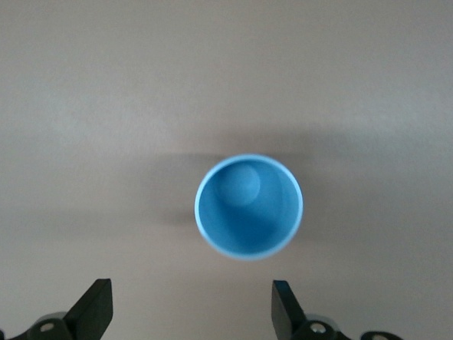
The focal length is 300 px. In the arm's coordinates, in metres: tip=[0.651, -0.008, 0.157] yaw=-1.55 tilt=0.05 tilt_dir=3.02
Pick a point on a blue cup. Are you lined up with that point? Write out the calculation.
Blue cup: pixel (249, 199)
Where the gripper would land: (201, 227)
Gap right in the image ≈ 0.050 m
Gap up in the image ≈ 0.030 m
Image right, in the arm's axes = (cos(yaw), sin(yaw)) = (cos(-1.55), sin(-1.55)) = (0.021, -1.000)
Image up, in the arm's axes = (-sin(yaw), cos(yaw)) = (1.000, 0.021)
Move = gap right × image right + gap up × image up = 0.050 × (0.021, -1.000) + 0.030 × (1.000, 0.021) = (0.031, -0.049) m
New position = tip + move = (0.651, -0.008) + (0.031, -0.049) = (0.682, -0.057) m
Length of the move = √(0.031² + (-0.049)²) = 0.058 m
Lined up (within 0.02 m)? 0.058 ≥ 0.02, so no
